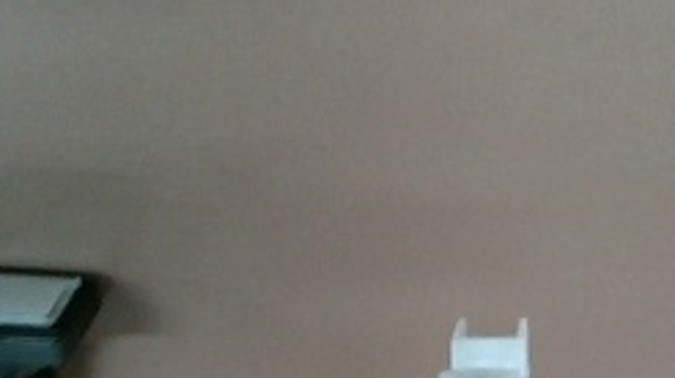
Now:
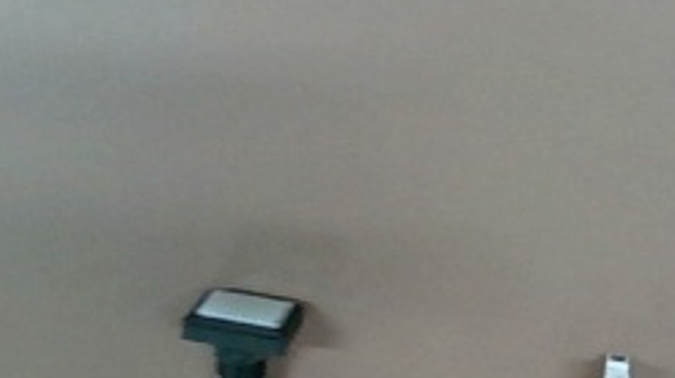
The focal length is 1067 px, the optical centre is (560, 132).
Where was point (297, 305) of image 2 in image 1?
[86, 281]
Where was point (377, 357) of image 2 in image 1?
[217, 341]
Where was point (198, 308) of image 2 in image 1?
out of view
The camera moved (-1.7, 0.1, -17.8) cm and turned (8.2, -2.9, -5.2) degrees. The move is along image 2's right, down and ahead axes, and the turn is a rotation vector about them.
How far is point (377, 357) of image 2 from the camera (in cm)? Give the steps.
Match in image 1: (217, 341)
Lens distortion: small
With the camera's turn undone = (217, 341) rotated by (-8.2, 2.9, 5.2) degrees = (239, 470)
Shift in x = 239 - 377 = -138 px
Pixels from centre = 239 - 560 = -321 px
Depth = (focal length · move right - pixels from centre · move ahead) / shift = (1067 · (-1.7) - (-321) · (-17.8)) / (-138) = (-1813.9 - 5713.8) / (-138) = -7527.7 / (-138) = 54.5 cm
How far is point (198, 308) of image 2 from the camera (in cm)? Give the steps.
Match in image 1: out of view, so can't triangulate
Depth by eye ≈ 51.4 cm
